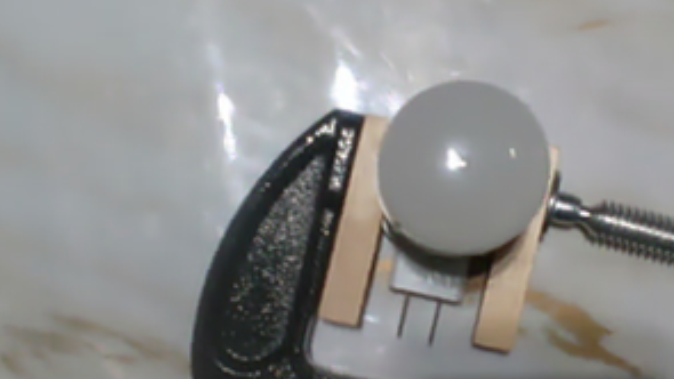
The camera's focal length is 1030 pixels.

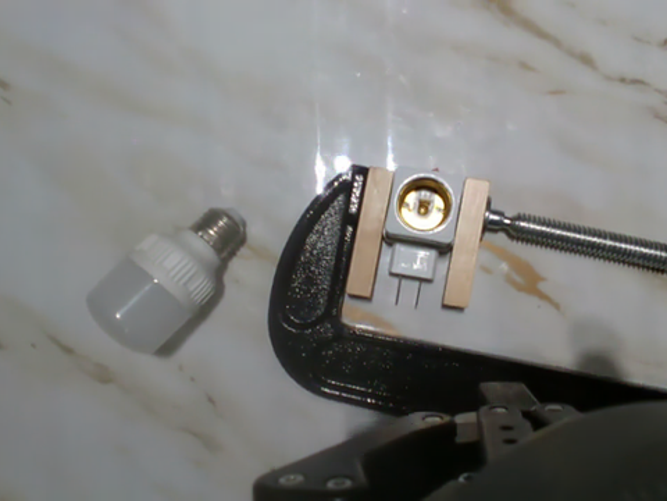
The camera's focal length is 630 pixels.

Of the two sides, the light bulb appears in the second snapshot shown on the left.
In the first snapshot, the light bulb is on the right.
